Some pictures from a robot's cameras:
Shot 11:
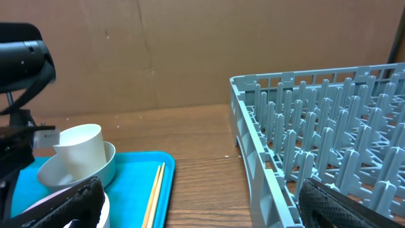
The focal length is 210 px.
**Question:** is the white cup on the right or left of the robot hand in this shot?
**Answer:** left

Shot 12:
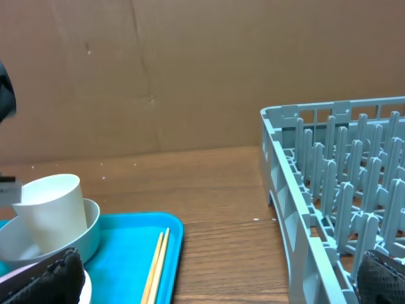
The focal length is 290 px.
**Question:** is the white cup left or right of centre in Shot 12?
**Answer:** left

